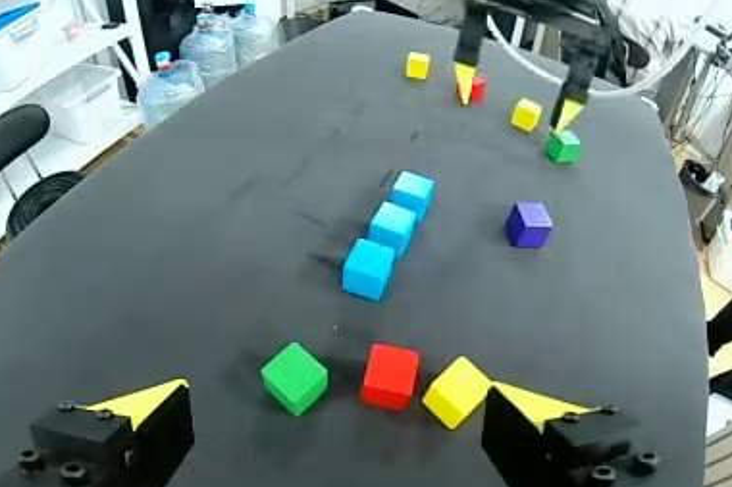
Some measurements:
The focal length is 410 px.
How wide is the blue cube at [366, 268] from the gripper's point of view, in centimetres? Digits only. 3.3
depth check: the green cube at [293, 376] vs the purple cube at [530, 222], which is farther purple cube
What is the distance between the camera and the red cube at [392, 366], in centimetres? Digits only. 23.9
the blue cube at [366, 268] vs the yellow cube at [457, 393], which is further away blue cube
